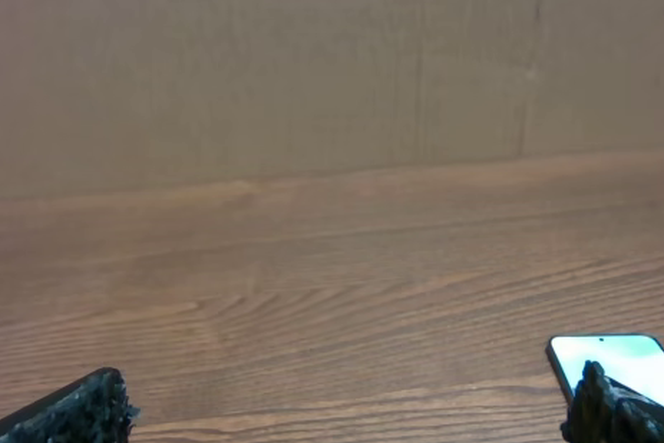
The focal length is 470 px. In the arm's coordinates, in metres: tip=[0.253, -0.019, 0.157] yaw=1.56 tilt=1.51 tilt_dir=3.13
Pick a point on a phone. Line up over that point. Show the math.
Phone: at (631, 356)
Where the gripper would land: below the image
Offset right in the image ~ 0.181 m
Offset up in the image ~ 0.163 m
Image right, in the arm's axes = (cos(yaw), sin(yaw)) = (cos(1.56), sin(1.56)) = (0.011, 1.000)
Image up, in the arm's axes = (-sin(yaw), cos(yaw)) = (-1.000, 0.011)
Move = offset right * image right + offset up * image up = 0.181 * (0.011, 1.000) + 0.163 * (-1.000, 0.011) = (-0.161, 0.183) m
New position = tip + move = (0.253, -0.019) + (-0.161, 0.183) = (0.092, 0.164) m
Length of the move = sqrt((-0.161)**2 + 0.183**2) = 0.244 m
Lined up before moving (within 0.02 m)? 0.244 >= 0.02, so no
